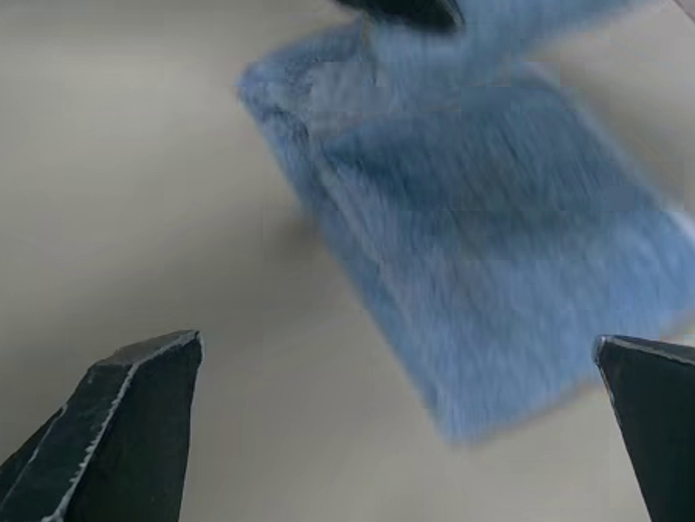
How far does the towel @ (485, 240) lie from the point of view of this shot in millimetres? A rough figure will do.

~232 millimeters

How far would I have to move to get from pixel (10, 291) to the towel @ (485, 240) in a straight line in millimetres? A rough figure will do.

~173 millimeters

How far away does pixel (85, 414) sit from the point where this was shot in millimetres? A rough figure will do.

~66 millimeters

Estimate the real-world distance between pixel (624, 200) and pixel (561, 279). (Unit: millimetres) A rough figure will do.

~47 millimeters

